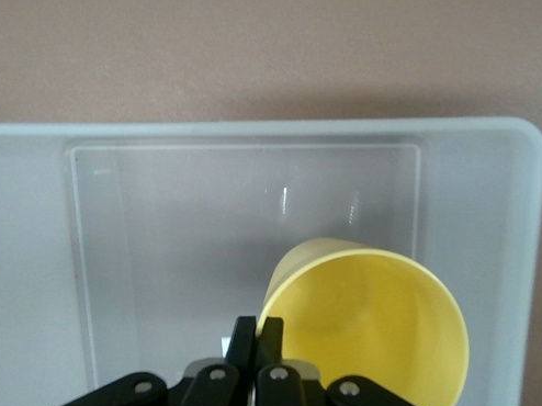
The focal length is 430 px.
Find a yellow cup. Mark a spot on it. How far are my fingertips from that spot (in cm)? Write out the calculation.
Where the fingertips would meet: pixel (258, 357), depth ≈ 16.4 cm
Yellow cup: pixel (368, 313), depth ≈ 23.2 cm
Ahead = object depth - fingertip depth = 23.2 - 16.4 = 6.8 cm
Right of the fingertips ≈ 5.5 cm
Down from the fingertips ≈ 0.1 cm
Distance = √(ahead² + right² + down²) = √(6.8² + 5.5² + 0.1²) = 8.7 cm
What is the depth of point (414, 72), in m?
0.24
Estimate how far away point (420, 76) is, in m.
0.25
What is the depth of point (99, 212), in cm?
26.3
